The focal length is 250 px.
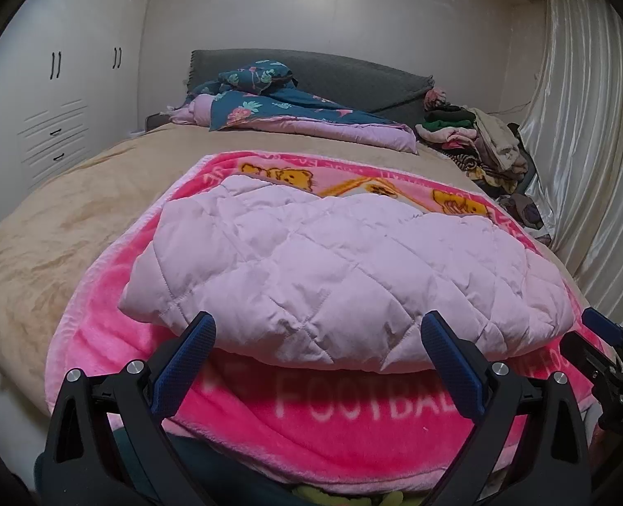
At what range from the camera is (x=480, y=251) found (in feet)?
0.906

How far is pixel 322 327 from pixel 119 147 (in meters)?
1.239

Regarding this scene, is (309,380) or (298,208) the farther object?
(298,208)

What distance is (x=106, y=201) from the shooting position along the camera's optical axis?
446 millimetres

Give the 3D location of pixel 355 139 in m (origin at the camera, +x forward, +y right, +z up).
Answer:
(1.221, 0.232, 0.598)

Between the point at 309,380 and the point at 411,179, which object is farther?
the point at 411,179

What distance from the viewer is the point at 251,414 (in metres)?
0.181

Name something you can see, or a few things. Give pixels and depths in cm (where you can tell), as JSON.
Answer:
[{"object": "folded blue floral quilt", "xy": [283, 107], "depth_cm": 119.3}, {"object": "pale lilac quilted garment", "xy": [337, 272], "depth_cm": 20.2}, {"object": "grey headboard", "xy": [358, 83], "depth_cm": 169.5}, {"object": "beige cover", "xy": [70, 214]}, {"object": "pink teddy-bear blanket", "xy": [337, 419], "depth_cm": 19.3}, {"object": "curtain", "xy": [584, 148]}]

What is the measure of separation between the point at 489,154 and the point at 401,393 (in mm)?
1958

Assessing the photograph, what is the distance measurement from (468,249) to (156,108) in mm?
2698

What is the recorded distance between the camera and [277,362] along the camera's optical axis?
18.6 centimetres

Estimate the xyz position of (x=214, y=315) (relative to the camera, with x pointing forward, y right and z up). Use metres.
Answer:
(0.167, -0.069, -0.045)

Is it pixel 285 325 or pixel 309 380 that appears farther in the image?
pixel 309 380

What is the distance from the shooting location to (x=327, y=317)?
0.593 ft

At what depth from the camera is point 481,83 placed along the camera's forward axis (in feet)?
5.505

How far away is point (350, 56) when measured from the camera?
1.682m

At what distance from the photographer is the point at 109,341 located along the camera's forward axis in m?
0.187

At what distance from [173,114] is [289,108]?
794mm
